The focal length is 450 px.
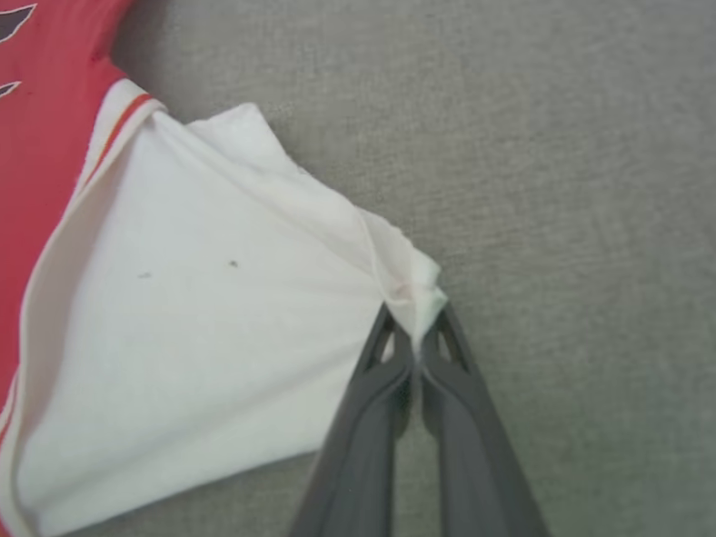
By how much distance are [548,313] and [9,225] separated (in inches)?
7.91

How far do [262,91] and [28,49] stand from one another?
13.6 cm

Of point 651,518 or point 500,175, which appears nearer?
point 651,518

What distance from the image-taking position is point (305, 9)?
198 mm

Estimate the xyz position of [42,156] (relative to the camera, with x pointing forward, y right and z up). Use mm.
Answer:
(194, -128, 46)

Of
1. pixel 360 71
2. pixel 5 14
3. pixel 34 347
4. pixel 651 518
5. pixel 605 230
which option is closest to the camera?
pixel 651 518

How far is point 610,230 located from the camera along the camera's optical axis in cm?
12.9

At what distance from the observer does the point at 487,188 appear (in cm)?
14.4

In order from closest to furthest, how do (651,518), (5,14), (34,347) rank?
(651,518), (34,347), (5,14)

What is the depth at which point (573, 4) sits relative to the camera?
0.551ft

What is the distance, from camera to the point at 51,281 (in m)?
0.16

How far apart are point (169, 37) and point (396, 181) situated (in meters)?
0.14

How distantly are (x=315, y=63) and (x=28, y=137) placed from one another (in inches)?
4.99

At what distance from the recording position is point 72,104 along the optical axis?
0.20m

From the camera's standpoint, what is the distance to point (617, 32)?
15.8 cm

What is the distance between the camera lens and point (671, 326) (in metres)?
0.12

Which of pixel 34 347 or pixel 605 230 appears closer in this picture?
pixel 605 230

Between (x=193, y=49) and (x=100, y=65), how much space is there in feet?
0.13

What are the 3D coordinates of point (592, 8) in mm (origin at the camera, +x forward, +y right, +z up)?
(165, 92, 103)

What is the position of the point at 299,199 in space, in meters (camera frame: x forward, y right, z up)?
(0.147, -0.019, 0.022)

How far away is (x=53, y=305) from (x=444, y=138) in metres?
0.14

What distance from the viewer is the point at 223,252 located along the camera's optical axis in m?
0.15
